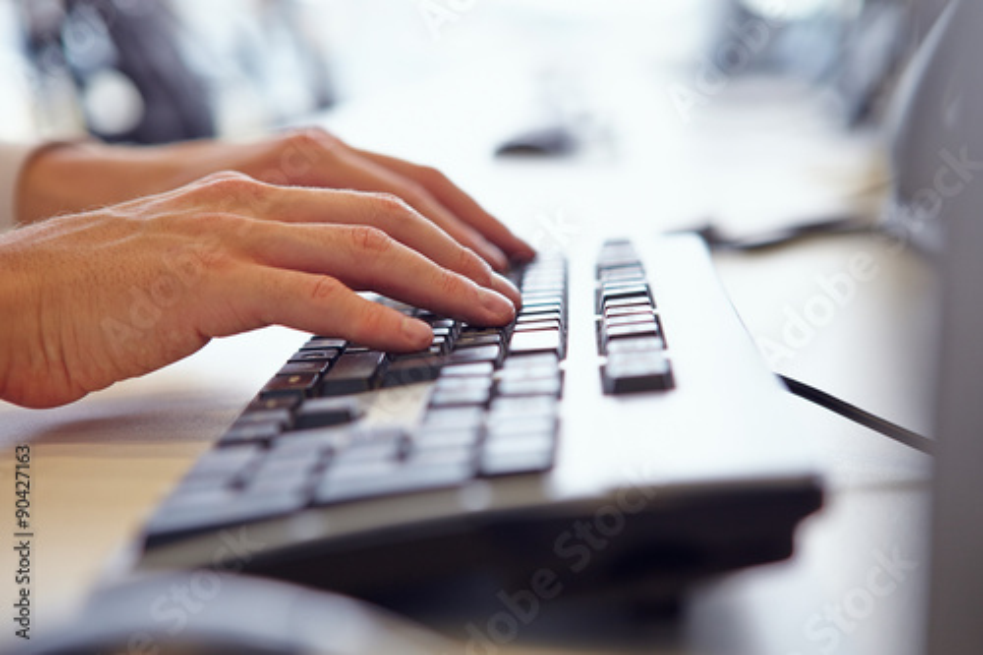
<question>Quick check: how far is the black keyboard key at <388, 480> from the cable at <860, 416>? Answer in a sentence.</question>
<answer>The vector from the black keyboard key at <388, 480> to the cable at <860, 416> has a length of 6.5in.</answer>
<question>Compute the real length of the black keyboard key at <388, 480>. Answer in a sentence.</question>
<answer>The span of the black keyboard key at <388, 480> along its longest direction is 1.4in.</answer>
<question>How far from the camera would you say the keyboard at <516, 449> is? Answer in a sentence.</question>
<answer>The picture puts the keyboard at <516, 449> at a depth of 14.2in.</answer>
